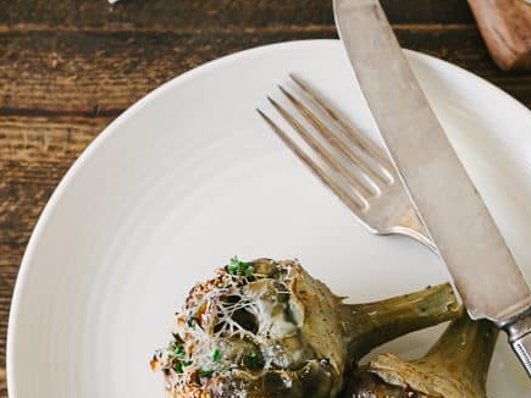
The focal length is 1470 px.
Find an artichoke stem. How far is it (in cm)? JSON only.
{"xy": [398, 318], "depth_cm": 54.6}
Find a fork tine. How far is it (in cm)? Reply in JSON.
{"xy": [336, 141], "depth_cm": 57.5}
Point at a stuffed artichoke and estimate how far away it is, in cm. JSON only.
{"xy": [271, 354], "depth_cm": 50.3}
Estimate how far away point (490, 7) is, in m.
0.592
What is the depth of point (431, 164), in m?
0.548
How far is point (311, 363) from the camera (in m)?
0.506
